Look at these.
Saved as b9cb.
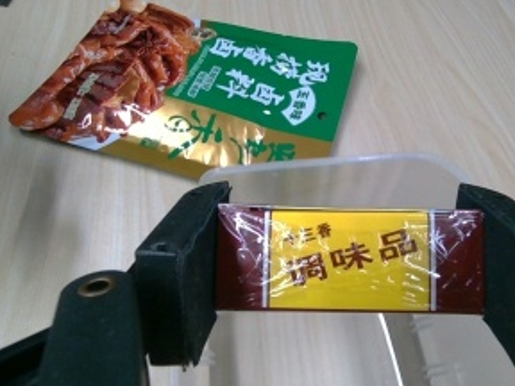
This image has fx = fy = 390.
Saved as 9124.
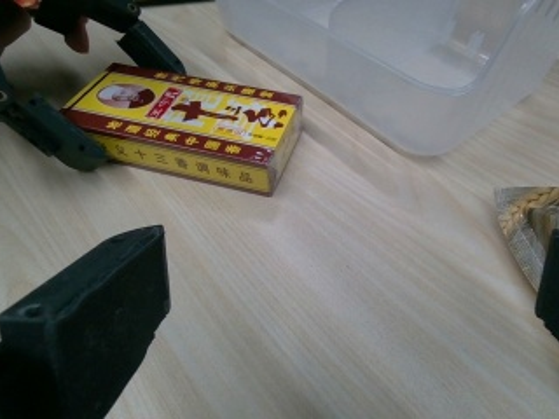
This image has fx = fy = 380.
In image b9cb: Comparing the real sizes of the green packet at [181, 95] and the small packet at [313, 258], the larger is the green packet.
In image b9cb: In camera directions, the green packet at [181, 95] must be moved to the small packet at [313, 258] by 0.096 m right, 0.082 m down and 0.214 m back.
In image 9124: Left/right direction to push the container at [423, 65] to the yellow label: left.
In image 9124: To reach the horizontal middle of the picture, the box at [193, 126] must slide right.
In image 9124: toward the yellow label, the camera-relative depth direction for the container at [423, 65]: closer
